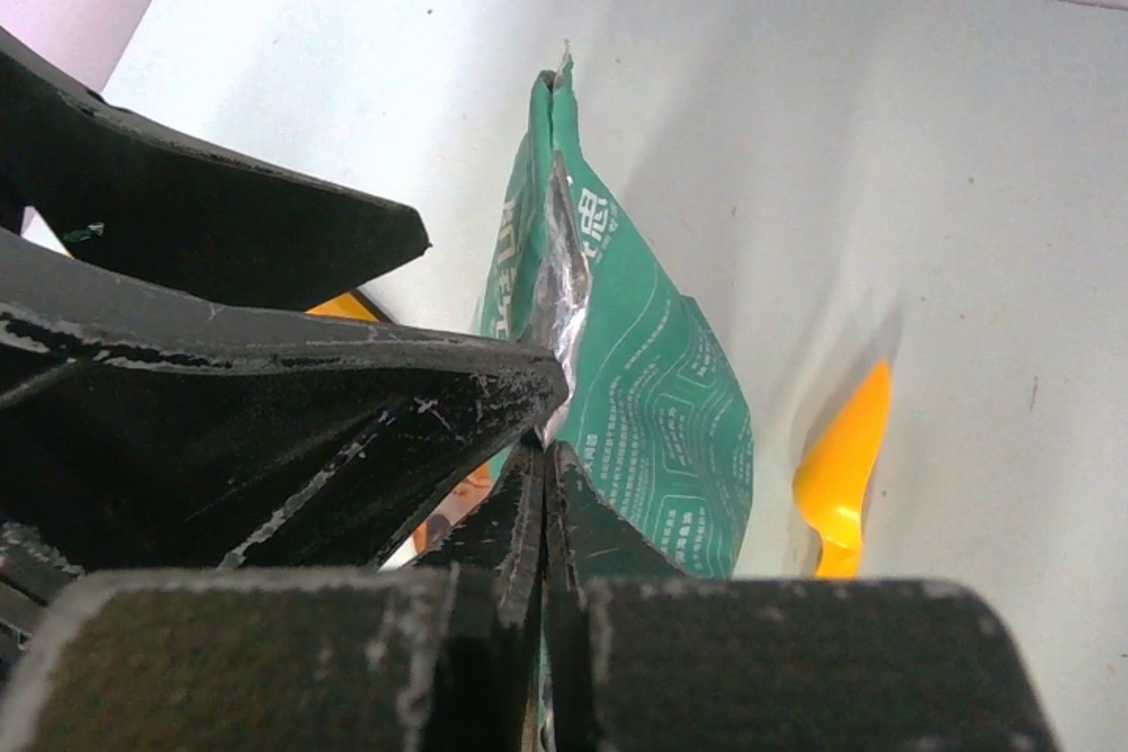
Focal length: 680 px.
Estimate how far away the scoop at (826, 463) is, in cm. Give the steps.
Real size ≈ 4.1 cm
Endpoints: (802, 459), (869, 472)
Size in pixels = sqrt((869 - 802)^2 + (472 - 459)^2) = 68 px
Distance = focal length * real size / size in pixels = 680 * 4.1 / 68 = 41.0 cm
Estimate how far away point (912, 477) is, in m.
0.451
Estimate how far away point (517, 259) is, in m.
0.149
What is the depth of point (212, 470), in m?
0.100
